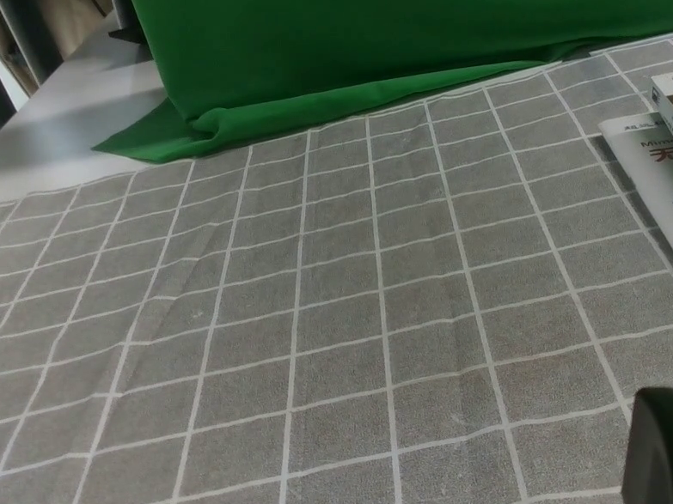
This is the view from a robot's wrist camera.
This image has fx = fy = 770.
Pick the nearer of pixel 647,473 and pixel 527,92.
Pixel 647,473.

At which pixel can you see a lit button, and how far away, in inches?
Not found.

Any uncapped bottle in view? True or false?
False.

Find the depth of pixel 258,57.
24.0 inches.

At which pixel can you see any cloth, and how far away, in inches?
364,317, 15.6 inches

